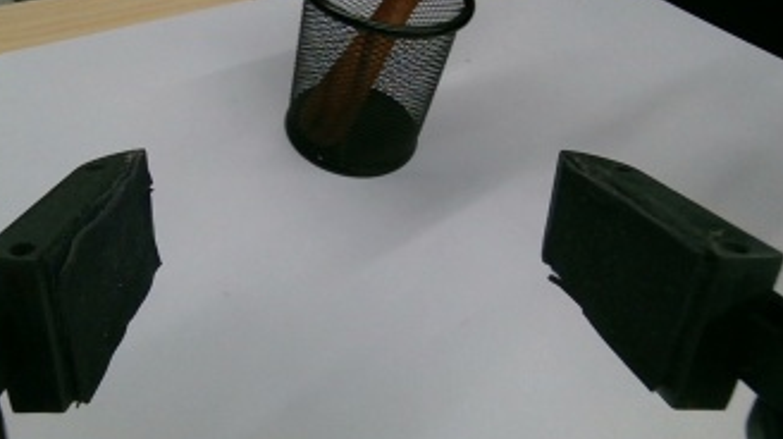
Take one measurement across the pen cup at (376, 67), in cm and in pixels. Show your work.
True span ≈ 7.6 cm
Edge pixels: (299, 35), (433, 91)
Span in the image = sqrt((433 - 299)^2 + (91 - 35)^2) = 145 px
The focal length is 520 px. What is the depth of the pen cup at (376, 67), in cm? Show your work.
Depth = focal length * true span / span in the image = 520 * 7.6 / 145 = 27.3 cm
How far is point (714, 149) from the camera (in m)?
0.368
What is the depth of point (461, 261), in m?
0.269
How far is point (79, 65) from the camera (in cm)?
33.8
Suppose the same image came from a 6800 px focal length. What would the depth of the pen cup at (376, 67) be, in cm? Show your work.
Depth = focal length * true span / span in the image = 6800 * 7.6 / 145 = 356.4 cm
